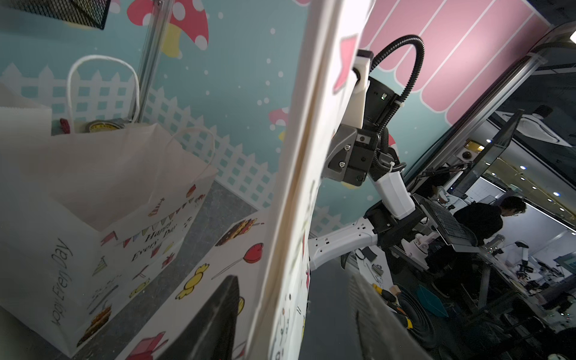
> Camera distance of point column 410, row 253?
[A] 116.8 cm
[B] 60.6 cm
[A]
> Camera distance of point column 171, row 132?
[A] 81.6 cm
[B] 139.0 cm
[A]
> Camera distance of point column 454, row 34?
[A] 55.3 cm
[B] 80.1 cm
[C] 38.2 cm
[A]
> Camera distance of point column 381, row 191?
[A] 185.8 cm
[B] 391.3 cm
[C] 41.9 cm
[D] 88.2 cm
[C]
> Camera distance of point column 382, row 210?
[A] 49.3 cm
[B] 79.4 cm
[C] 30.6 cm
[A]
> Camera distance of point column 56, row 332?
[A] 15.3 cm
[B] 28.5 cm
[B]
